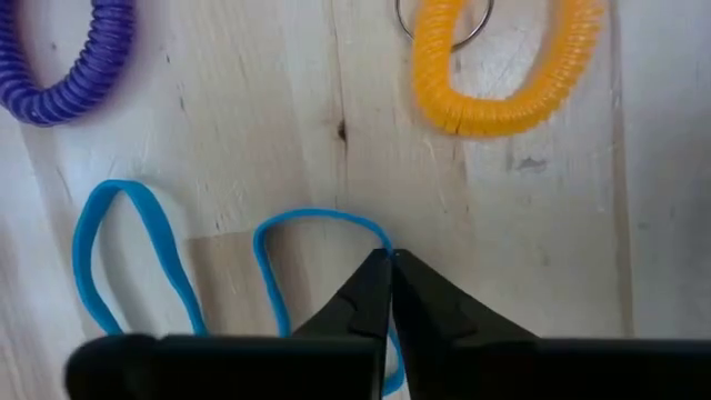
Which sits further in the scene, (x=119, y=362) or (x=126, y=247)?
(x=126, y=247)

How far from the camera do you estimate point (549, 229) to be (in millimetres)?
95

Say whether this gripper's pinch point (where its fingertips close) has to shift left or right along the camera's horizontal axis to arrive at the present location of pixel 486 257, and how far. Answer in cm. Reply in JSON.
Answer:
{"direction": "right", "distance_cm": 2.5}

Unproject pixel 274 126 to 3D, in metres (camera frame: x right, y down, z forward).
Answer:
(-0.022, -0.020, 0.095)

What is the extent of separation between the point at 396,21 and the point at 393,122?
24 mm

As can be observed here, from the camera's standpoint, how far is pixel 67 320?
0.365 feet

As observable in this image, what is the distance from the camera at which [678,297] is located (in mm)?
96

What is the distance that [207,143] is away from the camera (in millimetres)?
97

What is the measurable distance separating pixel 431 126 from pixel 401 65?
0.017 meters

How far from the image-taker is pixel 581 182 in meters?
0.092

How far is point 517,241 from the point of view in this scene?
96 millimetres

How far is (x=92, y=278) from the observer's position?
4.23 inches

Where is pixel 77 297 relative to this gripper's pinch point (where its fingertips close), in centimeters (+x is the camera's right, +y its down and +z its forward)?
(-9.6, 1.1, 0.0)

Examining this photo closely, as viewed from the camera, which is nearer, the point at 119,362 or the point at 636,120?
the point at 119,362

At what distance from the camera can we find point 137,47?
0.094 m

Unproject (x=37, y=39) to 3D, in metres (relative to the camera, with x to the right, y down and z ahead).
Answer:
(-0.085, -0.043, 0.095)

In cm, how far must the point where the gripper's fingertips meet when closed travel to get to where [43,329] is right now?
11.1

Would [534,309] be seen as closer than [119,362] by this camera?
No

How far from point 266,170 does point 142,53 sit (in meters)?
0.044

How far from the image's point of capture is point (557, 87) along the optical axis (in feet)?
0.281

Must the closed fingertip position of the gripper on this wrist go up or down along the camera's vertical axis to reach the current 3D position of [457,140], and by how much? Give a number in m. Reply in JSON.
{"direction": "up", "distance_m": 0.034}

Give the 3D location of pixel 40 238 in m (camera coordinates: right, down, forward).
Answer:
(-0.095, 0.011, 0.107)

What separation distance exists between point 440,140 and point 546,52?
32 millimetres

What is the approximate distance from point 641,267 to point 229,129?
4.57 inches

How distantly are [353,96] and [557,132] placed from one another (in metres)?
0.052
